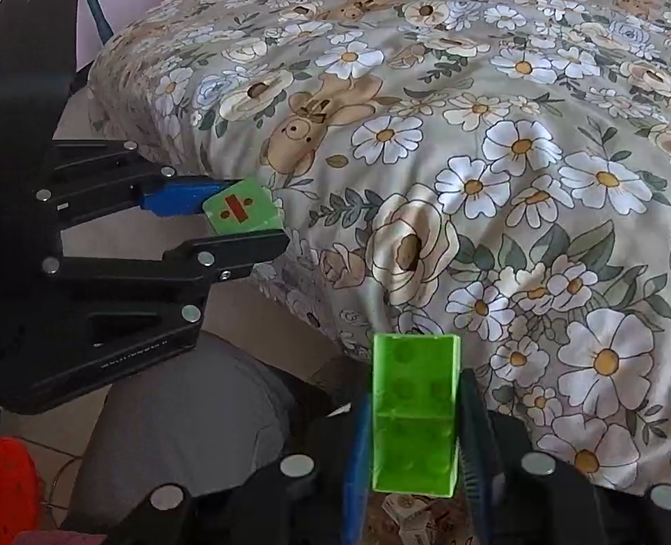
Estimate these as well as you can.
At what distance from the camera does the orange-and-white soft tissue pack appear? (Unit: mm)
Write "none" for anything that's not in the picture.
none
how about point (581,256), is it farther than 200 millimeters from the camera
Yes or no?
yes
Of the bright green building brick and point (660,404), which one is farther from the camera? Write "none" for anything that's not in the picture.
point (660,404)
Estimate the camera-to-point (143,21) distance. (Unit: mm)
795
